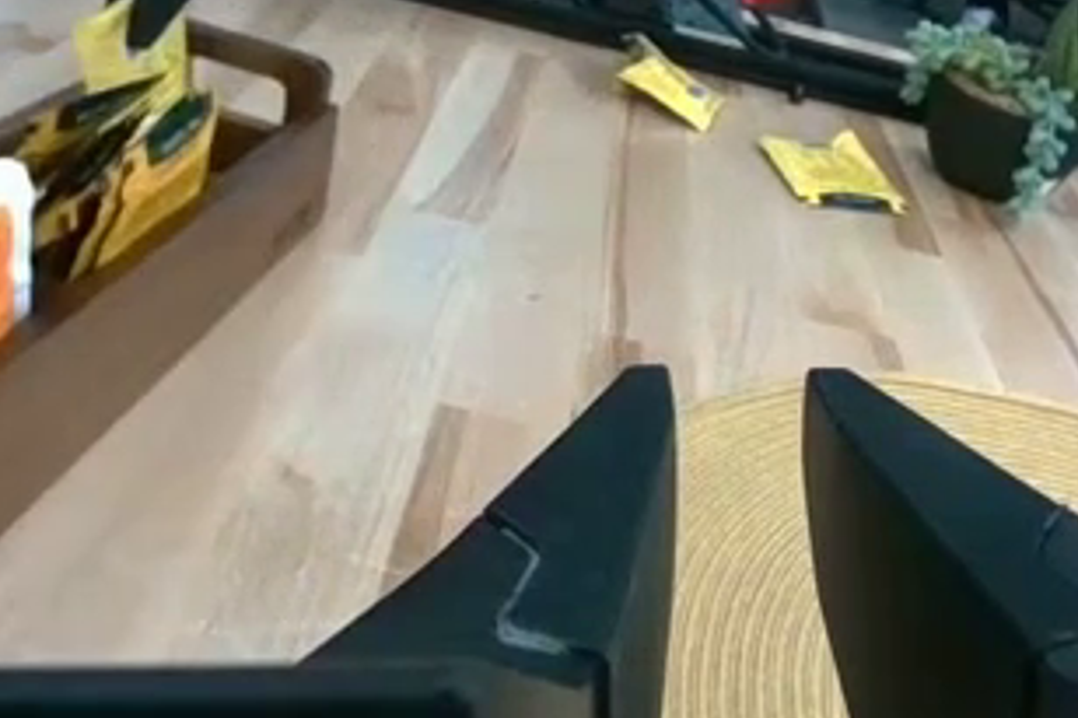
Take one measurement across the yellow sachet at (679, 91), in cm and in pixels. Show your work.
True size ≈ 6.0 cm
Endpoints: (634, 61), (716, 115)
Size in pixels = √((716 - 634)² + (115 - 61)²) = 98 px
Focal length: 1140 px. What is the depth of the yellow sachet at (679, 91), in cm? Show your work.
Distance from the camera = focal length · true size / size in pixels = 1140 · 6.0 / 98 = 69.8 cm
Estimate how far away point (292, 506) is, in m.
0.310
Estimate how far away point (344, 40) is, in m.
0.635
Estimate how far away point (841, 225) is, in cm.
57.4
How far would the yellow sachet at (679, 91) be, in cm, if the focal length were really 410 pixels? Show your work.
Distance from the camera = focal length · true size / size in pixels = 410 · 6.0 / 98 = 25.1 cm
